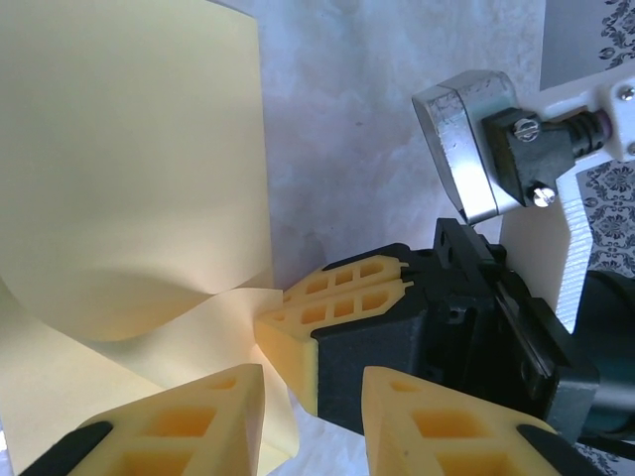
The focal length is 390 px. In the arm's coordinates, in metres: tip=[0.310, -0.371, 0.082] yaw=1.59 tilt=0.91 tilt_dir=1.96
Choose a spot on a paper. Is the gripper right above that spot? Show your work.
Paper: at (135, 208)
Where the gripper would land: (170, 319)
Gap right in the picture ≈ -0.009 m
Gap up in the picture ≈ 0.038 m
Picture right, in the arm's axes = (cos(yaw), sin(yaw)) = (cos(1.59), sin(1.59)) = (-0.019, 1.000)
Picture up, in the arm's axes = (-sin(yaw), cos(yaw)) = (-1.000, -0.019)
Move = gap right × picture right + gap up × picture up = -0.009 × (-0.019, 1.000) + 0.038 × (-1.000, -0.019) = (-0.038, -0.010) m
Goal = tip + move = (0.310, -0.371) + (-0.038, -0.010) = (0.272, -0.381) m
Length of the move = √((-0.038)² + (-0.010)²) = 0.039 m
Lined up (within 0.02 m)? 0.039 ≥ 0.02, so no
